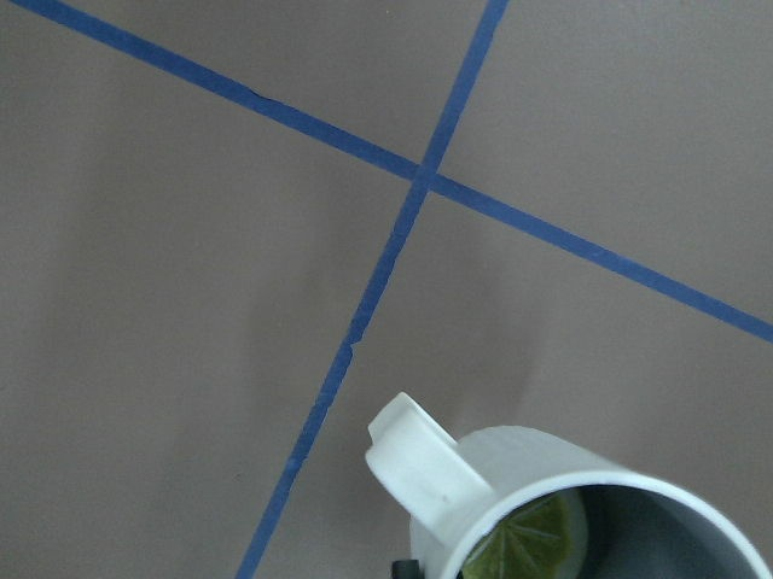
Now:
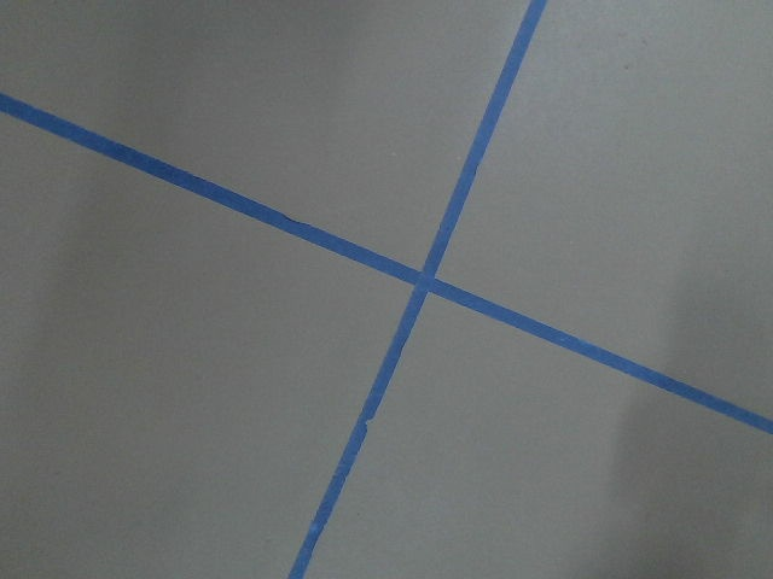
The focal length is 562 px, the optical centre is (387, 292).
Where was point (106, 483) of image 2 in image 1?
[56, 400]
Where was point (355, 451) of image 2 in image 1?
[339, 378]
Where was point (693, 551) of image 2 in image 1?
[743, 515]
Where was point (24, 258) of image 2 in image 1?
out of view
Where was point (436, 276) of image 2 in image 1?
[438, 172]
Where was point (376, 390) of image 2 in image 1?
[364, 307]
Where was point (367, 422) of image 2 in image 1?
[353, 346]
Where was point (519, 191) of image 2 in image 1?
[548, 63]
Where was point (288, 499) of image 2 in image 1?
[261, 429]
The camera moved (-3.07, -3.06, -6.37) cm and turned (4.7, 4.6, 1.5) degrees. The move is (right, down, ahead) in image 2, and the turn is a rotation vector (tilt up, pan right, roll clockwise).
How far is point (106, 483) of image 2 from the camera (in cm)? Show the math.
In image 1: (56, 400)
Lens distortion: small
With the camera's turn undone = (56, 400) rotated by (-4.7, -4.6, -1.5) degrees = (-12, 466)
Shift in x = -12 − 106 = -118 px
Pixels from centre = -12 − 387 = -399 px
Depth = (focal length × move right − pixels from centre × move ahead) ÷ shift = (562 × (-3.07) − (-399) × (-6.37)) ÷ (-118) = (-1725.34 − 2541.63) ÷ (-118) = -4266.97 ÷ (-118) = 36.2 cm
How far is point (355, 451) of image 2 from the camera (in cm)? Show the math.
In image 1: (339, 378)
Lens distortion: small
With the camera's turn undone = (339, 378) rotated by (-4.7, -4.6, -1.5) degrees = (295, 429)
Shift in x = 295 − 355 = -60 px
Pixels from centre = 295 − 387 = -92 px
Depth = (focal length × move right − pixels from centre × move ahead) ÷ shift = (562 × (-3.07) − (-92) × (-6.37)) ÷ (-60) = (-1725.34 − 586.04) ÷ (-60) = -2311.38 ÷ (-60) = 38.5 cm
